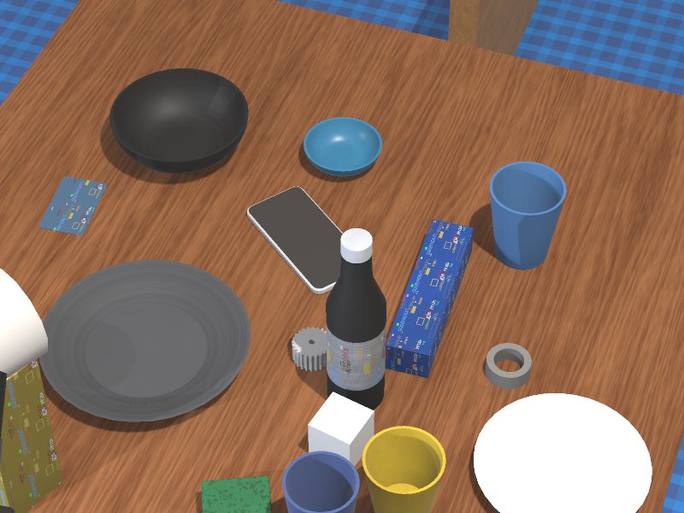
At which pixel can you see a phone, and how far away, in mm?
(301, 236), 1918 mm

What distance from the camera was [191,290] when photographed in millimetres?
1855

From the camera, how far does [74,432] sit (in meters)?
1.74

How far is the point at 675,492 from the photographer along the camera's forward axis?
259.1 centimetres

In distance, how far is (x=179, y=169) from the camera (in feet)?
6.40

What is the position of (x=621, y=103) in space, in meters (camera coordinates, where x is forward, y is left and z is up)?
(2.082, -0.342, 0.188)

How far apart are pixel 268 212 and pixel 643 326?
442 millimetres

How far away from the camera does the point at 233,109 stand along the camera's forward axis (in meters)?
2.03

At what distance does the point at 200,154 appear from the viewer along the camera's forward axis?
2016 millimetres

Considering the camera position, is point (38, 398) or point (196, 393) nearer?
point (38, 398)

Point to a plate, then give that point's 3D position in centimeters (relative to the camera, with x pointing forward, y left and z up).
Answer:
(144,340), at (181.9, 21.1, -9.0)

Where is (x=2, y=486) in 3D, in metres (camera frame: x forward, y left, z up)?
(1.622, 0.323, -0.219)

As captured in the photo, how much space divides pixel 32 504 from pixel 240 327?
29.2cm

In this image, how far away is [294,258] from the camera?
1895 mm

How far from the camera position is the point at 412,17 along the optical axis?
11.048ft

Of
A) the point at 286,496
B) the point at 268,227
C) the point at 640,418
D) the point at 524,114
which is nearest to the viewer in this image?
the point at 286,496

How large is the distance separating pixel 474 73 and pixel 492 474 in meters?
0.62

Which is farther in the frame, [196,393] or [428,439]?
[196,393]

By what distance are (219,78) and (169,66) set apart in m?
0.12
